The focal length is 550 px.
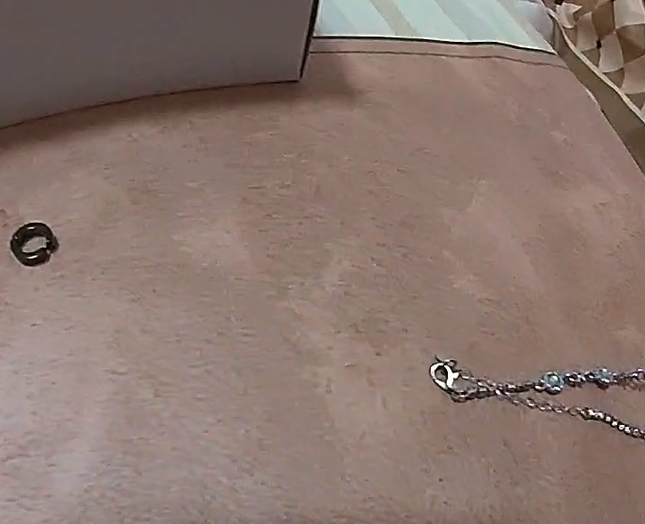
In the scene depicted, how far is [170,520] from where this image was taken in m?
0.117

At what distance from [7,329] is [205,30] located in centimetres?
11.7

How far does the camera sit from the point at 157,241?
158 millimetres

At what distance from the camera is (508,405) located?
15.4 centimetres

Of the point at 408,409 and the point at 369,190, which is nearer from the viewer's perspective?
the point at 408,409

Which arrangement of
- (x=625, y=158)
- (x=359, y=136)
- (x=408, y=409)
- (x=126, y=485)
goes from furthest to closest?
1. (x=625, y=158)
2. (x=359, y=136)
3. (x=408, y=409)
4. (x=126, y=485)

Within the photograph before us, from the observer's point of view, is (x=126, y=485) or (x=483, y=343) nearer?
(x=126, y=485)

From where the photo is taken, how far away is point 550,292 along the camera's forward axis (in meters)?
0.180

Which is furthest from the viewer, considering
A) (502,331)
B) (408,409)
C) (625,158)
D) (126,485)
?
(625,158)

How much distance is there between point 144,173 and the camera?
0.171 metres

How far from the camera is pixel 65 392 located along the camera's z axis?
12.8 cm

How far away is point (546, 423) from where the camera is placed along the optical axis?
154 millimetres

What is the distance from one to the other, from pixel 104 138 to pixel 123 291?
63 mm

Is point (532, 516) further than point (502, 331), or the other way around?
point (502, 331)

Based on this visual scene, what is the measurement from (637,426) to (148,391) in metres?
0.160

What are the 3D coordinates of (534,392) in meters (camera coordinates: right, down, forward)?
(0.067, 0.036, 0.158)

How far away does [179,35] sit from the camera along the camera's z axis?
0.171m

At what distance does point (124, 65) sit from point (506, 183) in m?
0.143

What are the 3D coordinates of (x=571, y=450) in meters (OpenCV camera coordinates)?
(0.080, 0.052, 0.151)

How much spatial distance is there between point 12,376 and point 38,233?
0.046 m

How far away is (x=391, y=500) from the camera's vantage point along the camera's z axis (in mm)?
132

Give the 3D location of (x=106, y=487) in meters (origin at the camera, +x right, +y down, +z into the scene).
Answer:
(-0.052, 0.054, 0.118)
